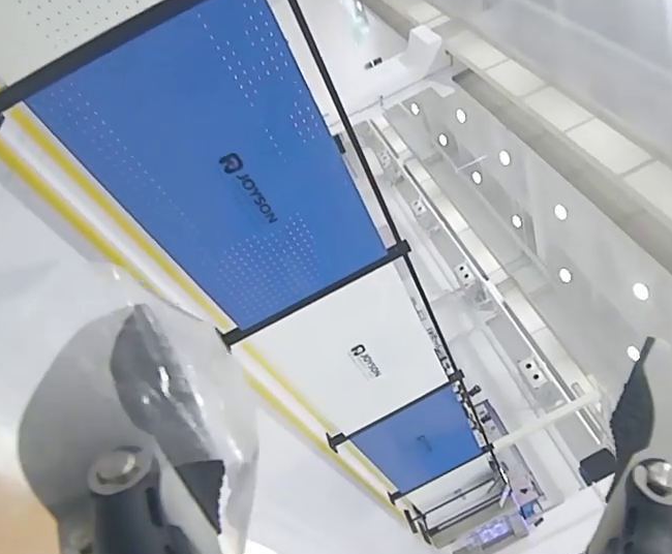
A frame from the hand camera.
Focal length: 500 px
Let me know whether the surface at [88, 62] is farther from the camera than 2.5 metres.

No

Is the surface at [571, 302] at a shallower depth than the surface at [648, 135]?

No

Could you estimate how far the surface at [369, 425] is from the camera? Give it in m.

Estimated at 3.75 metres.

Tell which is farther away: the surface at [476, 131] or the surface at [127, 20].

That would be the surface at [476, 131].

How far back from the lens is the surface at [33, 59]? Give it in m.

I'd estimate 1.82 metres.

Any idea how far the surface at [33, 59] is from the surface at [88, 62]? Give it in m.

That's roughly 0.17 metres.

